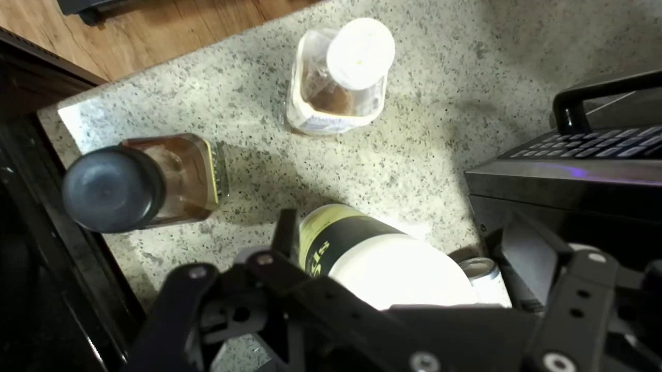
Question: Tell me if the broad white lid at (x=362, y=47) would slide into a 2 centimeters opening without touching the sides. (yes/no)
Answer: No.

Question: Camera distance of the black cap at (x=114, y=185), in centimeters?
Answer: Roughly 16.7 centimeters.

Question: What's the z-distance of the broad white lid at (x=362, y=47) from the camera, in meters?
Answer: I'd estimate 0.183 meters.

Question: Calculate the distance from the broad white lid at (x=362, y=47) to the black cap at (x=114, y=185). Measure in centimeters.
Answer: Approximately 13.0 centimeters.

